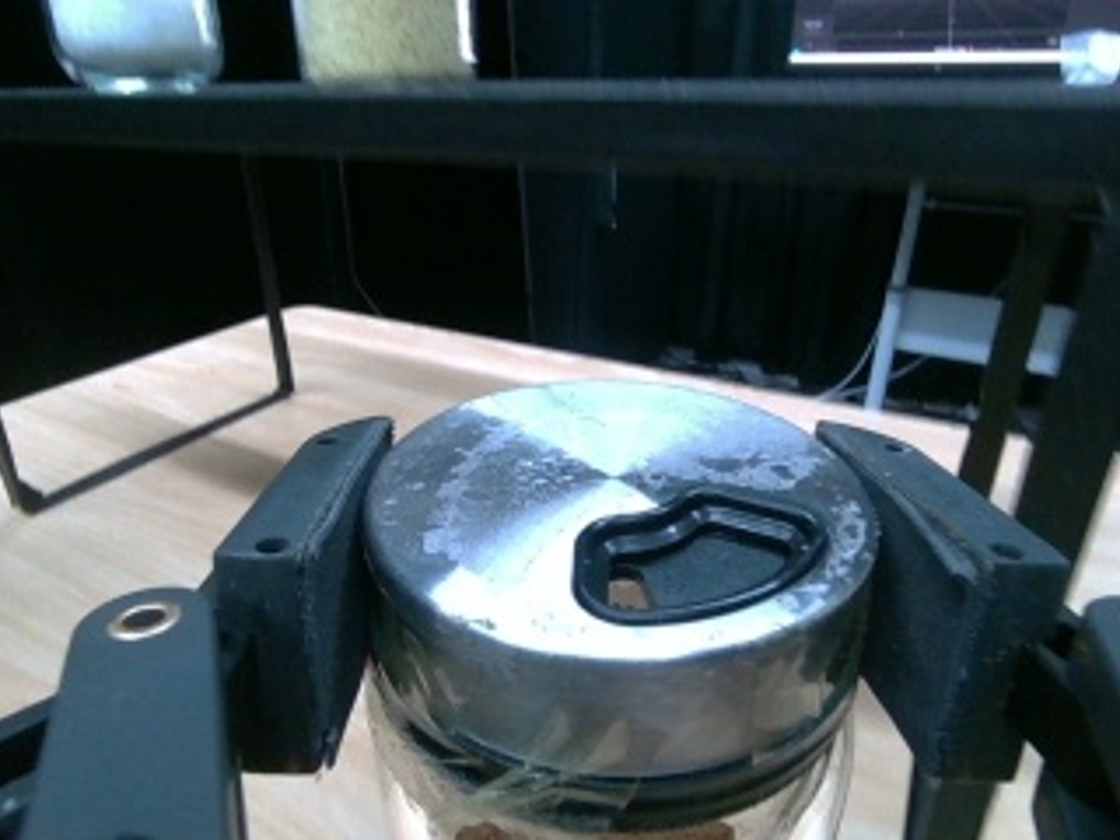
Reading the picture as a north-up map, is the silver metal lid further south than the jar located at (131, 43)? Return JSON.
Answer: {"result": "yes"}
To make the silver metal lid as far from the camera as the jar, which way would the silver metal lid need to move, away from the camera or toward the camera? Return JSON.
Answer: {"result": "away from the camera"}
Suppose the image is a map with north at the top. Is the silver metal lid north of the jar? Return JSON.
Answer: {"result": "no"}
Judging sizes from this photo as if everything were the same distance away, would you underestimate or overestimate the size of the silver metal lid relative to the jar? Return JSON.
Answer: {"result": "overestimate"}
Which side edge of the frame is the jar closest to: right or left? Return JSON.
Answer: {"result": "left"}
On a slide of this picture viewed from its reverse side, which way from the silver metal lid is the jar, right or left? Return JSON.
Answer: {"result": "right"}
